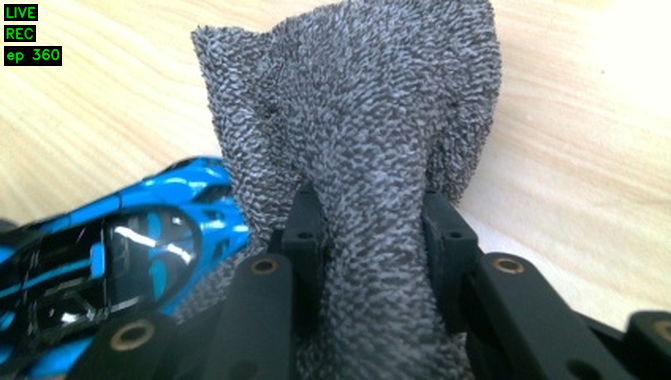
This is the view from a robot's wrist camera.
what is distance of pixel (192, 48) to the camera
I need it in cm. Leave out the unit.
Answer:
19.5
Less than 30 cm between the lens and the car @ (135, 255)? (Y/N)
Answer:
Y
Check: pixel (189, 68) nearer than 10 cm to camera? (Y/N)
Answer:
N
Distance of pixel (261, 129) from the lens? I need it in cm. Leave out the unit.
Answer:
9.4
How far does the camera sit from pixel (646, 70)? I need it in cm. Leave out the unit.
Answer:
14.1
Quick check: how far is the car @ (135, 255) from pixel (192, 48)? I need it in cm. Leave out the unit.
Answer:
12.6
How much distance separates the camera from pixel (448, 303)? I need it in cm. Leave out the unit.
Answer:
7.0
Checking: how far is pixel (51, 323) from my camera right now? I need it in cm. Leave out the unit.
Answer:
11.6
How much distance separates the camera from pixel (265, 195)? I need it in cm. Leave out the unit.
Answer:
9.4
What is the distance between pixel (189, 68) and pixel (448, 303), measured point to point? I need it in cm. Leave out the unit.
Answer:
18.2
